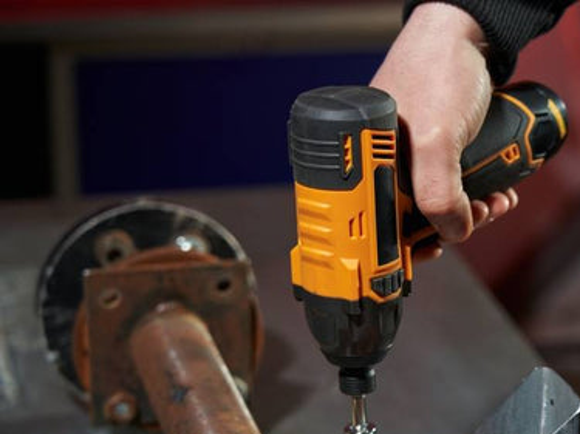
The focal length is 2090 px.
estimated width of the black rubber grip: 0.039 metres
farther target (the round metal plate, the drill bit): the round metal plate
the black rubber grip depth (from camera): 1.156 metres
